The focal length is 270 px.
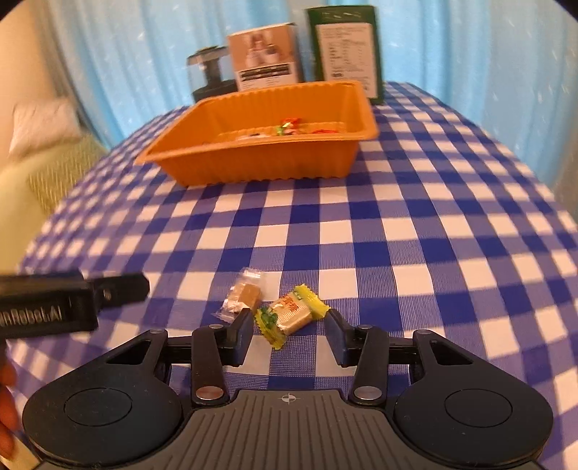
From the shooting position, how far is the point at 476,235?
20.1 cm

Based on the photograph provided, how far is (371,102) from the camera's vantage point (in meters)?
0.45

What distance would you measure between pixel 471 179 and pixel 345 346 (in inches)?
11.13

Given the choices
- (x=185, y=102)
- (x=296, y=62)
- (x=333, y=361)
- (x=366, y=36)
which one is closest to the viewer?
(x=333, y=361)

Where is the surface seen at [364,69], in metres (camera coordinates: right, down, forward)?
(0.140, -0.332, 0.403)

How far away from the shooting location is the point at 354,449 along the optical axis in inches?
1.57

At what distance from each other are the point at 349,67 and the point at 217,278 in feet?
1.43

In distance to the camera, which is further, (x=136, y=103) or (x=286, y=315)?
(x=136, y=103)

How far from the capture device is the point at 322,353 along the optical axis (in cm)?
15.9

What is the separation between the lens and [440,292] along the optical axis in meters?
0.17

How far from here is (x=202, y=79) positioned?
0.56m

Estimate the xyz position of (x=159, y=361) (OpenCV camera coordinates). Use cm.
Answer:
(-3.8, 3.3, 6.9)

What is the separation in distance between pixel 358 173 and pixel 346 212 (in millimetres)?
71

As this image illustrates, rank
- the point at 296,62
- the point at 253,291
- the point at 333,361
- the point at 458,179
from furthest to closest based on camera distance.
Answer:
the point at 296,62
the point at 458,179
the point at 253,291
the point at 333,361

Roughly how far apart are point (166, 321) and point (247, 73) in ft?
1.76

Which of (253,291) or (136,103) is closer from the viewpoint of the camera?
(253,291)

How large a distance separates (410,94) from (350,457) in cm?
66.1

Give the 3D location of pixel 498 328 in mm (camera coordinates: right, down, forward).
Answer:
(146, 54, 140)

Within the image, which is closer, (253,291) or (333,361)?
(333,361)

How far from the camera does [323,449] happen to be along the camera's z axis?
40 millimetres

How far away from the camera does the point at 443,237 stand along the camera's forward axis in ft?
0.68

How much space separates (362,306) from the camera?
0.18 meters

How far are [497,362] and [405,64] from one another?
782 mm
